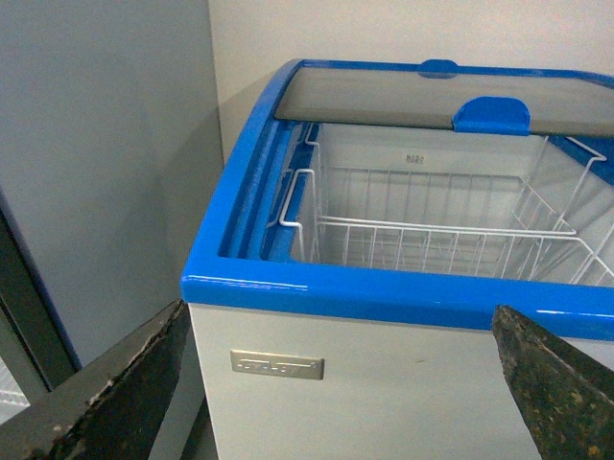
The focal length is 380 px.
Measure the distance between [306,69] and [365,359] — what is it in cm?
47.9

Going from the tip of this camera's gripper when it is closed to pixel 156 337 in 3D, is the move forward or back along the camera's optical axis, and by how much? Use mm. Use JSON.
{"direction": "back", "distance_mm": 21}

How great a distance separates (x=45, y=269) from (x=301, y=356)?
0.939ft

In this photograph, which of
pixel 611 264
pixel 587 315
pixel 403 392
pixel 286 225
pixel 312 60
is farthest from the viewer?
pixel 312 60

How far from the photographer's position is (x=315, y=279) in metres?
0.249

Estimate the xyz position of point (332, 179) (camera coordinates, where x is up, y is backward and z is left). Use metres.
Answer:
(0.113, -0.776, -0.052)

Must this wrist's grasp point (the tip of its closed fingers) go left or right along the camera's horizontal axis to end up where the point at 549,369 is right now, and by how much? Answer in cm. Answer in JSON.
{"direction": "right", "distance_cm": 4.2}

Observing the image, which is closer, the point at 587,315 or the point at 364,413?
the point at 587,315

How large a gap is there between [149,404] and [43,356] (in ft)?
1.352

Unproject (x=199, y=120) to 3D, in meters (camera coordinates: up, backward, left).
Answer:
(0.215, -0.711, 0.200)

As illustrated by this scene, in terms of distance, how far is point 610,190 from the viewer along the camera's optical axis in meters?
0.513

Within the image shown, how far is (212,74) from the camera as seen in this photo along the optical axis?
75.1 centimetres

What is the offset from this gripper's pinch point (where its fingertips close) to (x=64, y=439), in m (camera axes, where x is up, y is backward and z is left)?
(-0.009, 0.045, 0.045)

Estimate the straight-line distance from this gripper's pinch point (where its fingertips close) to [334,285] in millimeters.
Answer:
144

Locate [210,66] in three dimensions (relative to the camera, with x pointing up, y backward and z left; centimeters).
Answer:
(32.7, -73.7, 18.5)

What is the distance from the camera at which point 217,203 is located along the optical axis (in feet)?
0.982

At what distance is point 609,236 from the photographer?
501 mm

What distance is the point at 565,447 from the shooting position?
7.6cm

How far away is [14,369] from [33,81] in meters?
0.291

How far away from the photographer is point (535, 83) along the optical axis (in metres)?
0.605

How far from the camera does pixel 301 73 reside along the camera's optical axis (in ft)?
1.905

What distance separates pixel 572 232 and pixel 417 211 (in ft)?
0.974

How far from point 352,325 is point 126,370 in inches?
7.89

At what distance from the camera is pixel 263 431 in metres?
0.328

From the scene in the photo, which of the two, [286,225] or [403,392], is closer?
[403,392]

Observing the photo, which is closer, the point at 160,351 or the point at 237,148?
the point at 160,351

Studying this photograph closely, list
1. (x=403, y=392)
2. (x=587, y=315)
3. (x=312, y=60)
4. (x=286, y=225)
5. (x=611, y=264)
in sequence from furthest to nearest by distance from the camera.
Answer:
(x=312, y=60) → (x=611, y=264) → (x=286, y=225) → (x=403, y=392) → (x=587, y=315)
